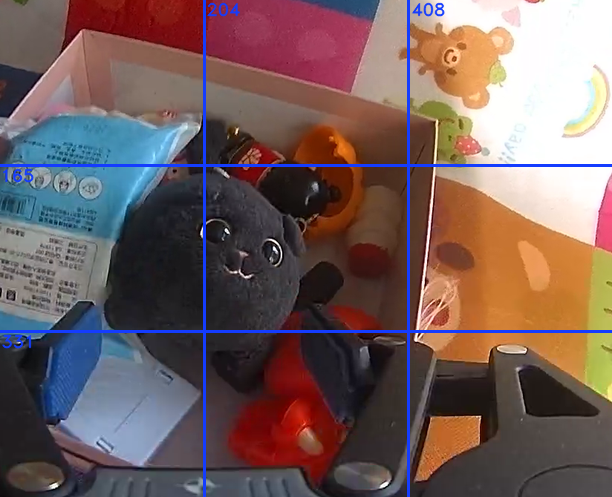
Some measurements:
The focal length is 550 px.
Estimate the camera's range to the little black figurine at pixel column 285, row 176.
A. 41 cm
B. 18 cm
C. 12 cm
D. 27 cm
D
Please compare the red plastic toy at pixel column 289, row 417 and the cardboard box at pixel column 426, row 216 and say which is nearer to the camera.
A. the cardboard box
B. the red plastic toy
B
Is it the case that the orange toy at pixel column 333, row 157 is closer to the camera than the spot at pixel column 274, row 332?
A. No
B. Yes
A
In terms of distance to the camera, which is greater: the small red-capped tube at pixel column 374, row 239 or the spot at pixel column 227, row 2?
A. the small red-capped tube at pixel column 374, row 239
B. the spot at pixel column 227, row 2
B
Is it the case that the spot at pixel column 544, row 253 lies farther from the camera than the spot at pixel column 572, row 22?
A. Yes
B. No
A
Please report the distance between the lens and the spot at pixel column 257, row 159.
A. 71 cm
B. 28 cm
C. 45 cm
B
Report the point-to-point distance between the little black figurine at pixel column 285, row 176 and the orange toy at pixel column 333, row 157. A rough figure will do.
3 cm
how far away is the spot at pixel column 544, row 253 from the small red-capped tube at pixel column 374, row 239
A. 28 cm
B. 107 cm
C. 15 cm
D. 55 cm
C
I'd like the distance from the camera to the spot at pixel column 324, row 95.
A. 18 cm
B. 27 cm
B
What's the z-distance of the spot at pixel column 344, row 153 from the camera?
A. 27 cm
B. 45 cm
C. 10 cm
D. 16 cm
A
